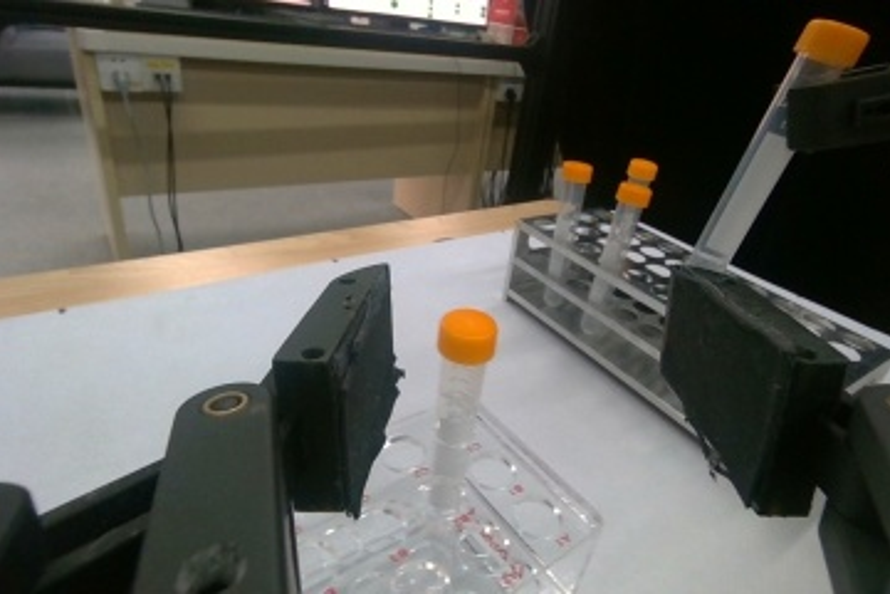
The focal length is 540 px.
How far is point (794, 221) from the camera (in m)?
1.113
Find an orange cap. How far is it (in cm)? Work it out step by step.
Location: (466, 327)
Edge pixels: (438, 337), (495, 337)
Size in the image = 495 - 438 = 57 px
Real size: about 2.0 cm
Depth = focal length * real size / size in the image = 540 * 2.0 / 57 = 18.9 cm
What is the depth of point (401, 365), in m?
0.360
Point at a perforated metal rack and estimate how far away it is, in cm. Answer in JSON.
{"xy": [621, 350], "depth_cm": 37.7}
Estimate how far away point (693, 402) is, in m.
0.097
